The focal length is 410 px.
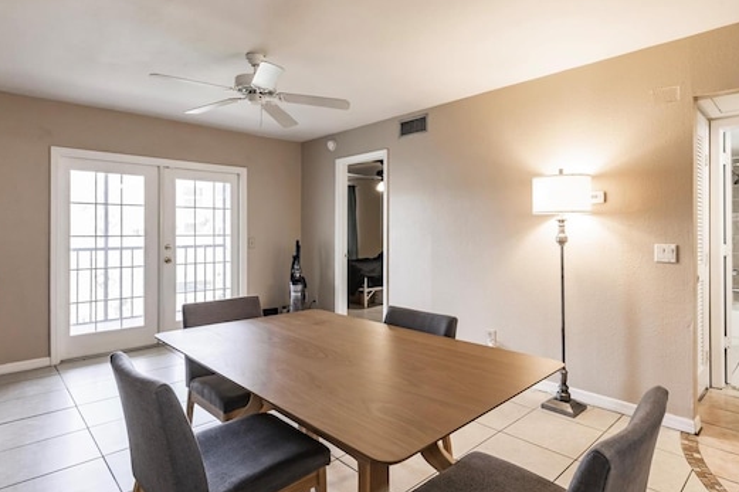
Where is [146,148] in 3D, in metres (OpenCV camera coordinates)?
(-2.33, -1.04, 4.42)

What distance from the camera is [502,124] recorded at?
3.35 meters

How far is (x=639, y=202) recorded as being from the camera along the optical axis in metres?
2.65

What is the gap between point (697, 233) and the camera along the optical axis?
8.27ft

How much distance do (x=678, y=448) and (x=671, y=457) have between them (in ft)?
0.44

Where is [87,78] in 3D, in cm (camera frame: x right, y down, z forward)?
(-221, -132, 332)

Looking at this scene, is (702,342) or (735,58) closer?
(735,58)

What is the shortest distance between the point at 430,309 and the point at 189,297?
2769mm

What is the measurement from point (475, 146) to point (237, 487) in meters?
3.06

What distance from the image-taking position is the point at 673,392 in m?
2.55

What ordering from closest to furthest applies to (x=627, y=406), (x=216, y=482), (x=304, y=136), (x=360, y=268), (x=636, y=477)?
(x=636, y=477) → (x=216, y=482) → (x=627, y=406) → (x=304, y=136) → (x=360, y=268)

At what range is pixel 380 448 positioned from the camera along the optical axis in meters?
1.05

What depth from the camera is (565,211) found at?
264 centimetres

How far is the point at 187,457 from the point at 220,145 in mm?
4306

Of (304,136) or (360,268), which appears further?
(360,268)

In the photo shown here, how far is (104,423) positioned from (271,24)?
8.98ft

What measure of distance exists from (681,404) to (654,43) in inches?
90.5

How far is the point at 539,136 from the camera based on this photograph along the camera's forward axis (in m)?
3.12

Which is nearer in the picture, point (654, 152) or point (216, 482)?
point (216, 482)

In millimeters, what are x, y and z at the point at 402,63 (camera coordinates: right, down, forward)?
(240, -1317, 2892)

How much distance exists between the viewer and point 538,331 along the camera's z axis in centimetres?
317

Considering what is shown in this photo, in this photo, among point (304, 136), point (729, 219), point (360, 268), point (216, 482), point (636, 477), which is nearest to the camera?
point (636, 477)

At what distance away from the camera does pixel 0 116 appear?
12.0 ft
